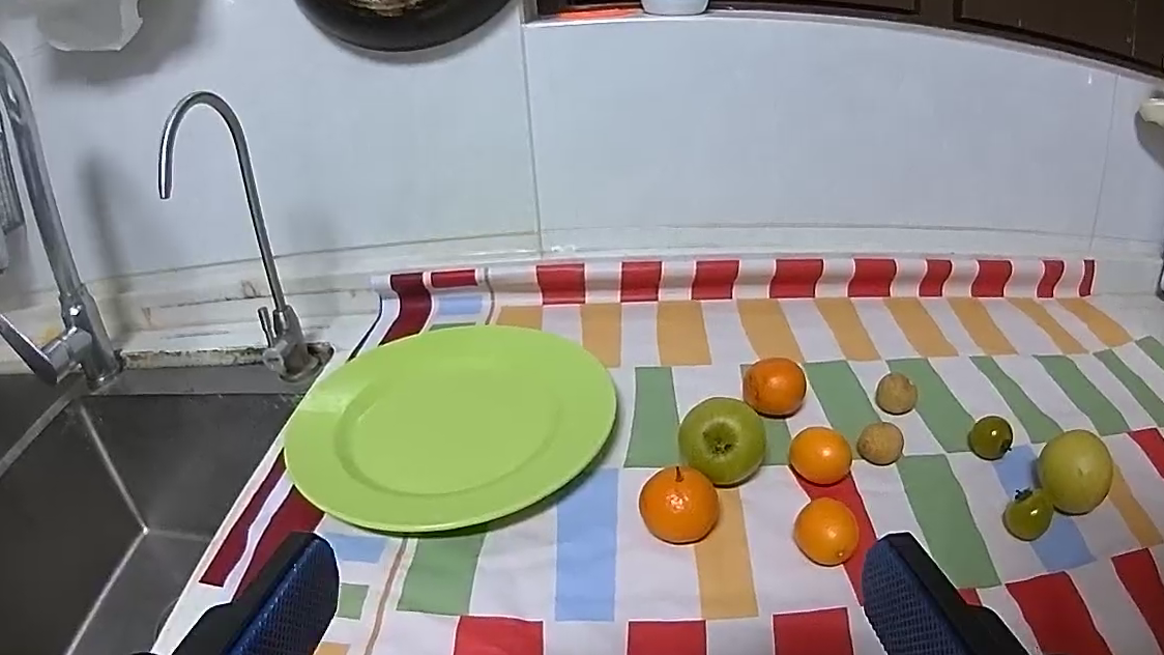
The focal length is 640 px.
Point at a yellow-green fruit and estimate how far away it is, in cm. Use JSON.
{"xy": [1075, 463], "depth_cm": 28.7}
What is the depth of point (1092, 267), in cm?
52.5
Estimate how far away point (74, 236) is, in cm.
55.9
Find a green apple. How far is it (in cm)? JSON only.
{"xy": [724, 439], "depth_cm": 34.1}
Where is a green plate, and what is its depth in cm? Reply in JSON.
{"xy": [442, 430], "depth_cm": 40.8}
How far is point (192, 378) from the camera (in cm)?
52.8
